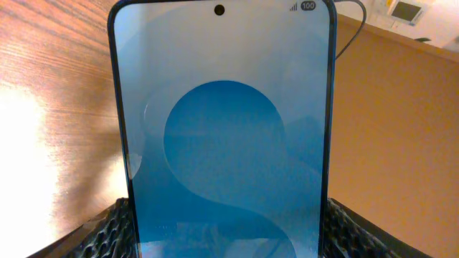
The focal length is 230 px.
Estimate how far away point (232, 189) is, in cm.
8.7
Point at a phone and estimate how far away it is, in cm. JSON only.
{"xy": [224, 63], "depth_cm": 7.8}
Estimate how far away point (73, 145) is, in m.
0.256
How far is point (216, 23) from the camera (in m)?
0.075
